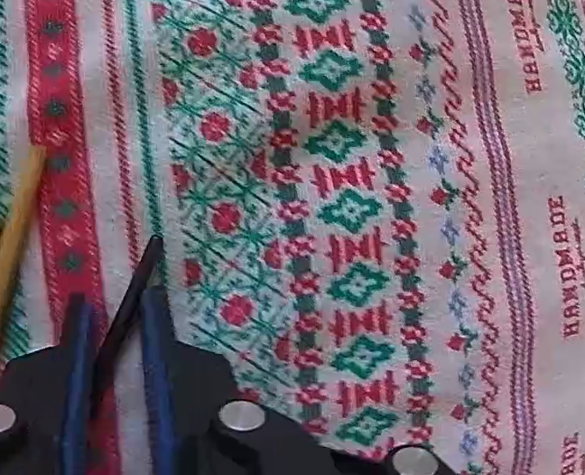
The distance from the camera to the thin black chopstick at pixel <129, 304> is 11.8 centimeters.
The straight-line distance between the spot at pixel <138, 267> and the spot at pixel <13, 473> is 6.0 centimeters.
Comparing how far the spot at pixel <564, 191> and the spot at pixel <209, 334> are from the camera, the farther is the spot at pixel <564, 191>.
Comparing the spot at pixel <13, 473> with the spot at pixel <138, 267>, the nearer to the camera is the spot at pixel <13, 473>.
In camera coordinates, the spot at pixel <353, 176> has a depth of 13.5 centimeters.
The spot at pixel <23, 153> sits 11.6 centimeters from the camera.
From the lens, the spot at pixel <449, 126> is about 14.0 centimeters away.
